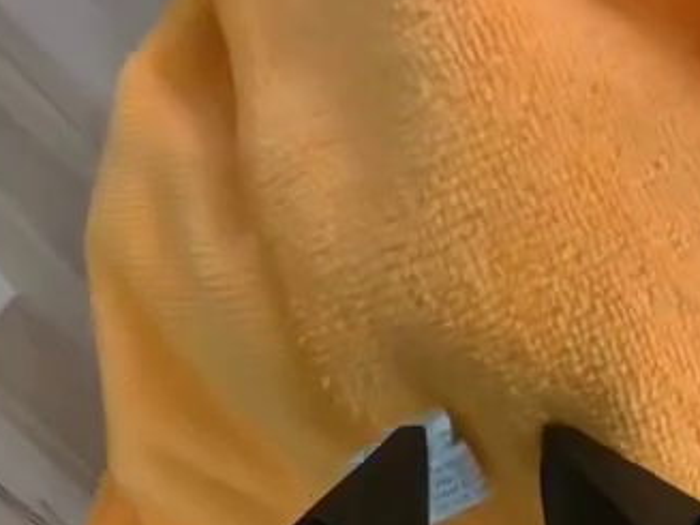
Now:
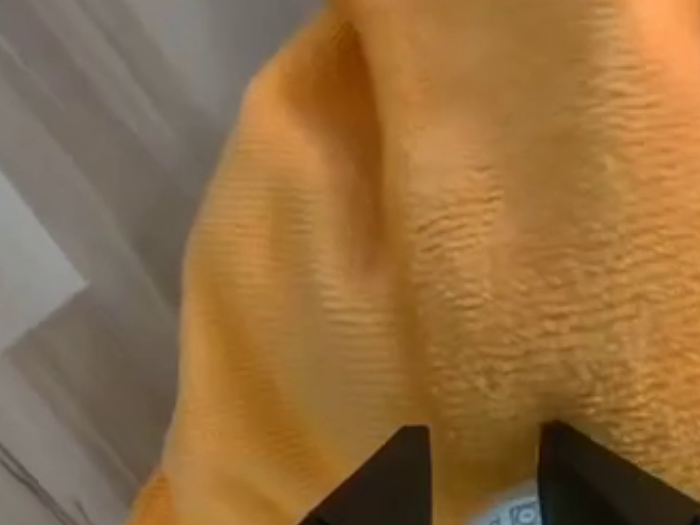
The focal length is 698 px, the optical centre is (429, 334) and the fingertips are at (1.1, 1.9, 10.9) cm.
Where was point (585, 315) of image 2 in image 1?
[422, 242]
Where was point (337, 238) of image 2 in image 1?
[210, 208]
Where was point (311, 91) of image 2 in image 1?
[180, 66]
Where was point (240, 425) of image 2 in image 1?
[160, 403]
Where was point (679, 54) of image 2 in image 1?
out of view
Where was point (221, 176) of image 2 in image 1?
[106, 164]
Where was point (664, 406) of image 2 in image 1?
[516, 321]
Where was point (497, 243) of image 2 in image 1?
[337, 184]
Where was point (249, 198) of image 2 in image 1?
[131, 181]
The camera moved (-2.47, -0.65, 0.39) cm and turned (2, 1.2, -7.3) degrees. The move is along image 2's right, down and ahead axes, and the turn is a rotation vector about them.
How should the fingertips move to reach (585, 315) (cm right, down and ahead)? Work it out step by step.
In image 1: (422, 242)
Lens distortion: small
Corrected for the turn = (422, 242) rotated by (-2, -1.2, 7.3) degrees = (418, 266)
Parallax in x = 418 − 585 = -167 px
Pixels from centre = 418 − 429 = -11 px
Depth = (focal length × move right − pixels from centre × move ahead) / parallax = (698 × (-2.47) − (-11) × 0.39) / (-167) = (-1724.06 − (-4.29)) / (-167) = -1719.77 / (-167) = 10.3 cm
Right of the camera = (x − centre x) × depth / focal length = (585 − 429) × 10.3 / 698 = 2.3 cm
Down from the camera = (y − centre y) × depth / focal length = (315 − 334) × 10.3 / 698 = -0.3 cm
From the fingertips = (right, down, depth) − fingertips = (2.3, -0.3, 10.3) − (1.1, 1.9, 10.9) = (1.2, -2.2, -0.6) cm
Would closing now pinch that exact spot? no
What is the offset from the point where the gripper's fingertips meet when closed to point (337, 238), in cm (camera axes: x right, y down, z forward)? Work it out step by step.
In image 1: (210, 208)
Lens distortion: small
Corrected for the turn = (210, 208) rotated by (-2, -1.2, 7.3) degrees = (212, 205)
Parallax in x = 212 − 337 = -125 px
Pixels from centre = 212 − 429 = -217 px
Depth = (focal length × move right − pixels from centre × move ahead) / parallax = (698 × (-2.47) − (-217) × 0.39) / (-125) = (-1724.06 − (-84.63)) / (-125) = -1639.43 / (-125) = 13.1 cm
Right of the camera = (x − centre x) × depth / focal length = (337 − 429) × 13.1 / 698 = -1.7 cm
Down from the camera = (y − centre y) × depth / focal length = (238 − 334) × 13.1 / 698 = -1.8 cm
From the fingertips = (right, down, depth) − fingertips = (-1.7, -1.8, 13.1) − (1.1, 1.9, 10.9) = (-2.8, -3.7, 2.2) cm
Would closing now pinch that exact spot? no
